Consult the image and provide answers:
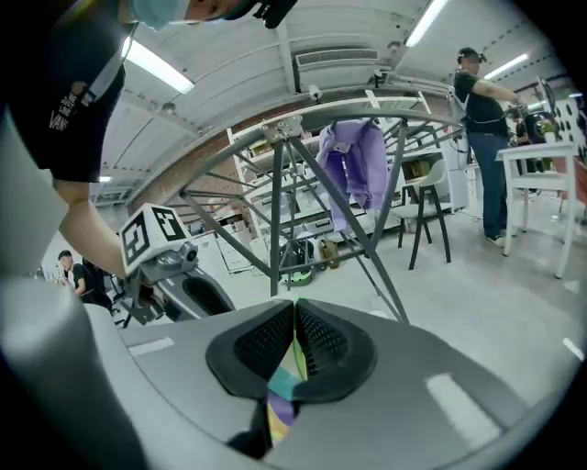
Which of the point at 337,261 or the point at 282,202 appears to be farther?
the point at 282,202

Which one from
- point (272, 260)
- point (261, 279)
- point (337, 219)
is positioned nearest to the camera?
point (272, 260)

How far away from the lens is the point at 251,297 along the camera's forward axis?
4.113 feet

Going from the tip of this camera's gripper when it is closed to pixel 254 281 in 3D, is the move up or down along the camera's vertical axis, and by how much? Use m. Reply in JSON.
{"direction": "down", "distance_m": 0.542}

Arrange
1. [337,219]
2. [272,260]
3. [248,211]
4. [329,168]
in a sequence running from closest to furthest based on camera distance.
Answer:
[272,260] → [329,168] → [337,219] → [248,211]

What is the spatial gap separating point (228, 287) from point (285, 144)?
1.786 meters

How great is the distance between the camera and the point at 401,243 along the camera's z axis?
4.110 ft

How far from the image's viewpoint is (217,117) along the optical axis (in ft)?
6.599

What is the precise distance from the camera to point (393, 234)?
5.351ft

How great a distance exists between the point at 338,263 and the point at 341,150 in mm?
1120

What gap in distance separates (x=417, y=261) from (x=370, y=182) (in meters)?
1.092

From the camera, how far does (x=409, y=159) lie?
5.355 feet

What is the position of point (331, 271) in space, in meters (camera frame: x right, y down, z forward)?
(0.349, 0.382, 1.317)

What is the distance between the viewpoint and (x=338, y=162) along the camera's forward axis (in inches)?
22.39

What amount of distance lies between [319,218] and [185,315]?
1.611 metres

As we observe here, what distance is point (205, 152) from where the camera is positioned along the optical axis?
2206mm

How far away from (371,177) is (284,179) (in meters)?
1.408

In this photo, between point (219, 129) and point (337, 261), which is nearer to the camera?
point (337, 261)

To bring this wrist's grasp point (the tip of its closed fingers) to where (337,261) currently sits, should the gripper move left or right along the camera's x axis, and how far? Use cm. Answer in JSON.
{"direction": "right", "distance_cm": 12.3}

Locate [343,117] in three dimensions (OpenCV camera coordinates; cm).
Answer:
(10.8, -26.3, 25.4)

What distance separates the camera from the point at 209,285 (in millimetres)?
185

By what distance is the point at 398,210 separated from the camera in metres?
1.028

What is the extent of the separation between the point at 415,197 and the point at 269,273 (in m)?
1.508

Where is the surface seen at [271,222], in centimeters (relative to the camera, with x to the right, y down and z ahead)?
(-5.5, -2.2, 31.4)

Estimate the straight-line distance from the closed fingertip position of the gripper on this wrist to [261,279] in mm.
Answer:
1625

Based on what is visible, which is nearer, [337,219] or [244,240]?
[337,219]

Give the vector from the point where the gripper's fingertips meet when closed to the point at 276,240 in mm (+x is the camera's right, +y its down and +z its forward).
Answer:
(-39, -33, 219)
